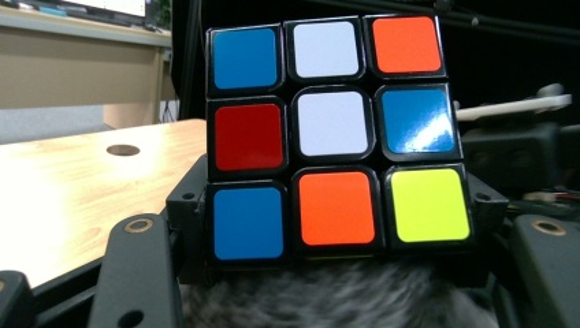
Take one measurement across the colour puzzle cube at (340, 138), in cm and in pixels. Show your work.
True size ~ 6.5 cm
Endpoints: (208, 148), (456, 130)
Size in the image = sqrt((456 - 208)**2 + (148 - 130)**2) = 249 px
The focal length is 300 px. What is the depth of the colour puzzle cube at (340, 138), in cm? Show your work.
Depth = focal length * true size / size in the image = 300 * 6.5 / 249 = 7.8 cm
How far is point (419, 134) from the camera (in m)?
0.076
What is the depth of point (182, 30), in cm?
148.4
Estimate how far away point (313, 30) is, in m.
0.081
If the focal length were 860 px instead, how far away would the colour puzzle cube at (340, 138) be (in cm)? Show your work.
Depth = focal length * true size / size in the image = 860 * 6.5 / 249 = 22.4 cm
